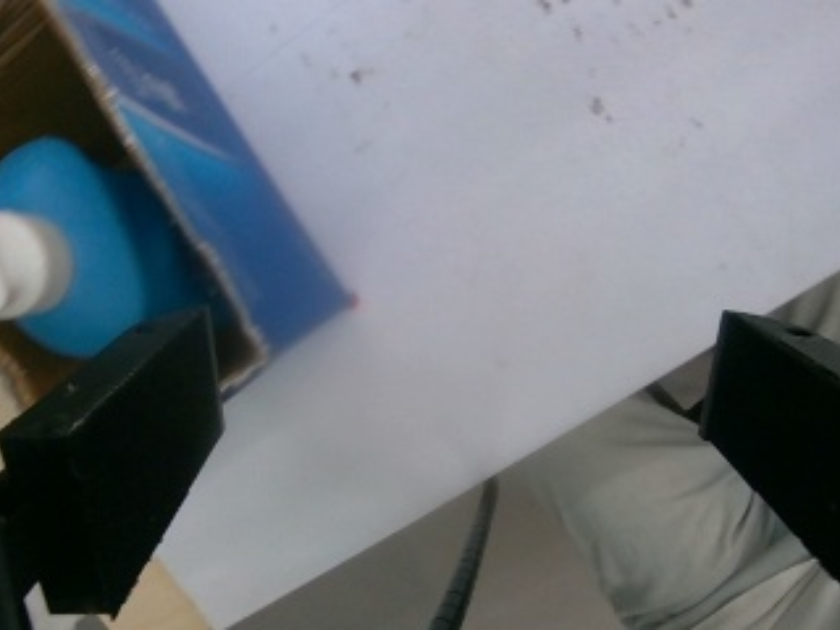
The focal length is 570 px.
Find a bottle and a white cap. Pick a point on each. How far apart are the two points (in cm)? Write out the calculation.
Bottle: at (66, 258), depth ≈ 18.3 cm
White cap: at (9, 255), depth ≈ 16.6 cm
Offset in the image plane ≈ 0.7 cm
Depth offset = 18.3 - 16.6 = 1.7 cm
Total distance = √(offset in the image plane² + depth offset²) = √(0.7² + 1.7²) = 1.8 cm
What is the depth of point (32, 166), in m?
0.195
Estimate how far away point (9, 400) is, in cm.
40.5
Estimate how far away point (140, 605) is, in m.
0.407
